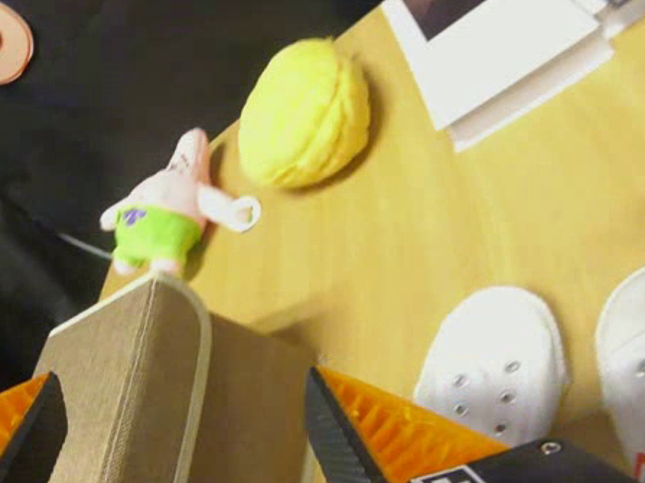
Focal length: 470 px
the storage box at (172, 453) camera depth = 228 millimeters
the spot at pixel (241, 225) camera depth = 573 millimeters
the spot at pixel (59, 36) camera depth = 665 millimeters
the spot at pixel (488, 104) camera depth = 344 millimeters
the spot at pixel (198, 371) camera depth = 265 millimeters
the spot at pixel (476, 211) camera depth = 352 millimeters
